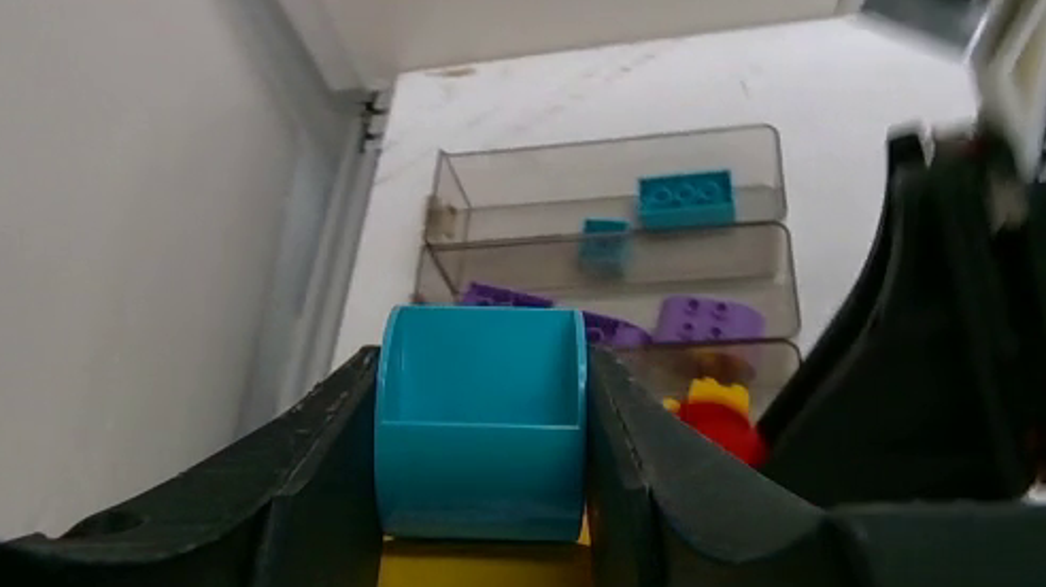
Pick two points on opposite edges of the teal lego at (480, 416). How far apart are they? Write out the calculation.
Actual size ≈ 3.7 cm
Endpoints: (478, 538), (482, 306)
Apparent size = sqrt((482 - 478)^2 + (538 - 306)^2) = 232 px
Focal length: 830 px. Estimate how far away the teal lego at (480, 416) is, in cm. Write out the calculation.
Depth = focal length * actual size / apparent size = 830 * 3.7 / 232 = 13.2 cm
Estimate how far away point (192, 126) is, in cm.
61.5
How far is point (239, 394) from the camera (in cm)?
64.7
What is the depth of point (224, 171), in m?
0.656
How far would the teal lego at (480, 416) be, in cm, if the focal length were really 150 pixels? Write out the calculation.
Depth = focal length * actual size / apparent size = 150 * 3.7 / 232 = 2.4 cm
